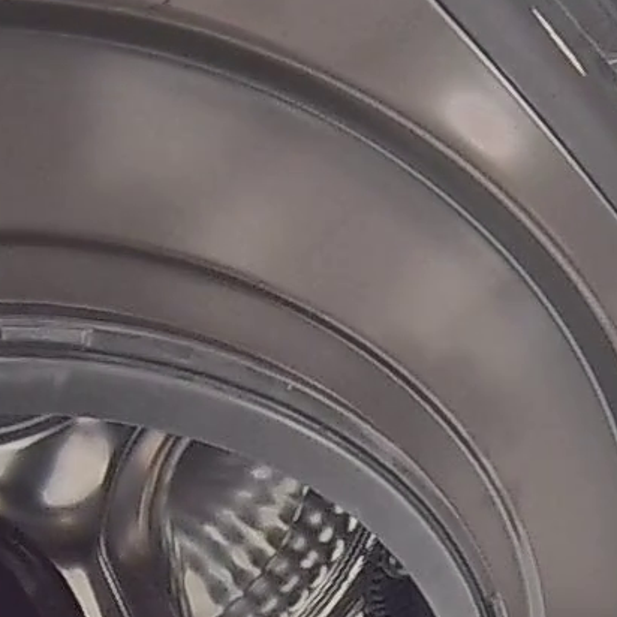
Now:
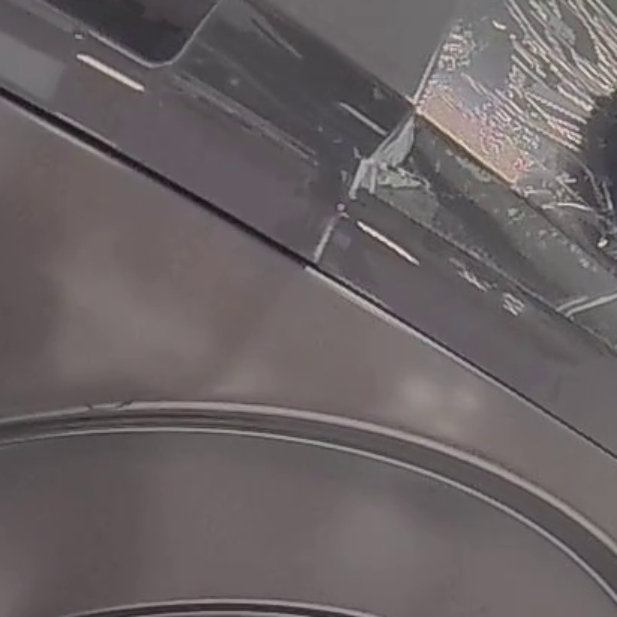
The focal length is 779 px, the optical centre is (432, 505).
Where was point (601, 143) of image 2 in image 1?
out of view
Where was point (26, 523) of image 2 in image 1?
[26, 116]
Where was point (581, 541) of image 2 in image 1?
[582, 318]
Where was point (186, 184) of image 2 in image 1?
out of view
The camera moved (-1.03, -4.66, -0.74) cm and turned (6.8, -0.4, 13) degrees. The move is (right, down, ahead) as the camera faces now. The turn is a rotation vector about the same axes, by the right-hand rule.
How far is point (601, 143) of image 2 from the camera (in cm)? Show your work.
Same point in image 1: out of view, so can't triangulate
Depth ~ 19.0 cm
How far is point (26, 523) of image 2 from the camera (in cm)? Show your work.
Same point in image 1: (26, 116)
Lens distortion: too large to triangulate
Depth ~ 15.5 cm
